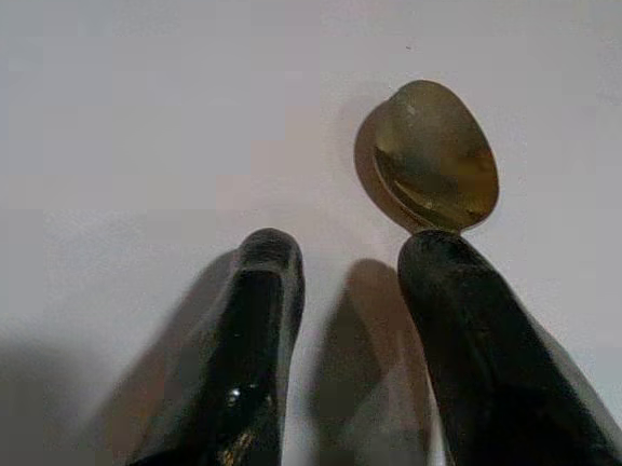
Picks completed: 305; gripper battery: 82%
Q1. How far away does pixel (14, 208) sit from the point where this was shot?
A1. ~4.1 inches

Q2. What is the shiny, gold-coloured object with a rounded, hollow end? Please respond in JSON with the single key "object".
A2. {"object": "spoon"}

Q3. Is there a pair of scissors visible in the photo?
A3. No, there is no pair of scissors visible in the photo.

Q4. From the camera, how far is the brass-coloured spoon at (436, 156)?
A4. ~5.5 inches

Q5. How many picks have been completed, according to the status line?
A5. According to the status line, 305 picks have been completed.

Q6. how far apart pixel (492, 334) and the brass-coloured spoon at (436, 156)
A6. ~3.4 inches

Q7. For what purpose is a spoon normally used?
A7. A spoon is normally used for eating, stirring or serving food.

